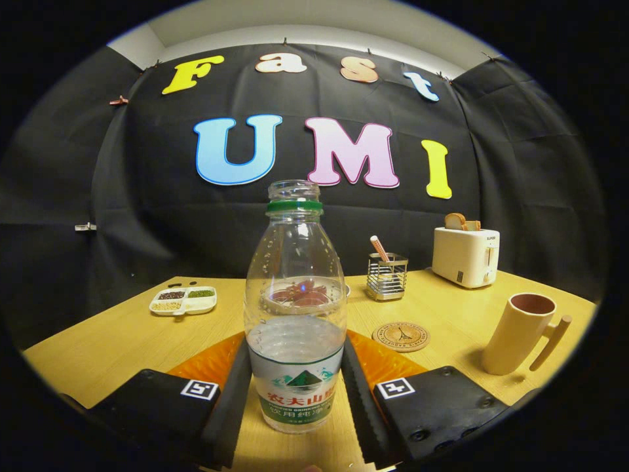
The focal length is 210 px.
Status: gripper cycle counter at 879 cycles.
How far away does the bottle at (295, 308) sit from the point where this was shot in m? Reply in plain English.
Around 0.098 m.
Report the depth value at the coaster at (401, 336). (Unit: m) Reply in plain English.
It's roughly 0.261 m from the lens.
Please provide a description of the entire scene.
A gripper holds a clear plastic bottle, partly filled with clear liquid, above a light wooden table. On the table are a divided tray, a metal mesh holder, a round coaster, a mug and a white toaster containing bread. Behind them hangs a black cloth with large colourful letters reading "Fast UMI".
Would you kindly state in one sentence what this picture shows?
The picture shows a wide-angle view of a gripper around a plastic bottle at a wooden table set with various household items, in front of a black backdrop with colourful letters.
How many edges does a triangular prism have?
Nine edges.
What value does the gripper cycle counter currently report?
The gripper cycle counter reports 879 cycles.
